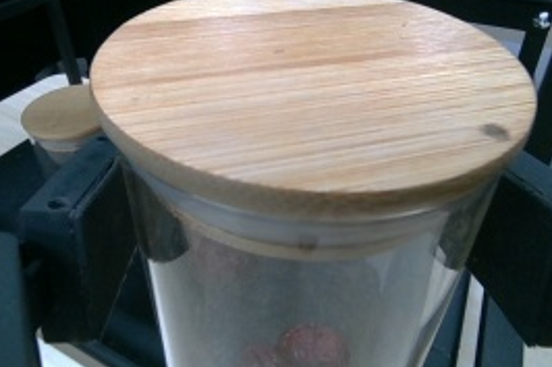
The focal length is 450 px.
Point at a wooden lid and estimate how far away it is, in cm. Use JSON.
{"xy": [310, 102], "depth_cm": 5.3}
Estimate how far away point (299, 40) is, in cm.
6.5
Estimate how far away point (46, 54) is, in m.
1.402
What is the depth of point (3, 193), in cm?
36.9
